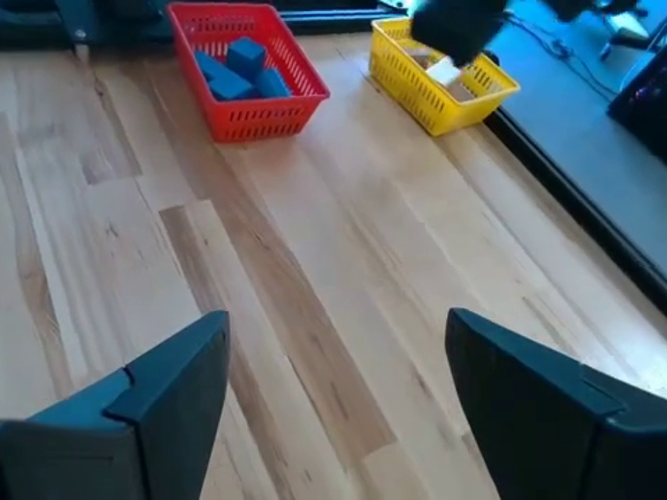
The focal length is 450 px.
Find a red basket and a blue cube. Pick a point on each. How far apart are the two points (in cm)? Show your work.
Red basket: pixel (210, 25), depth ≈ 46.6 cm
Blue cube: pixel (246, 54), depth ≈ 45.4 cm
Offset across the image ≈ 5.3 cm
Depth offset = 46.6 - 45.4 = 1.2 cm
Total distance = sqrt(offset across the image^2 + depth offset^2) = sqrt(5.3^2 + 1.2^2) = 5.4 cm
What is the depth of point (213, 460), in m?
0.26
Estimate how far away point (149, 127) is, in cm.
41.0
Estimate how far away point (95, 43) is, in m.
0.43
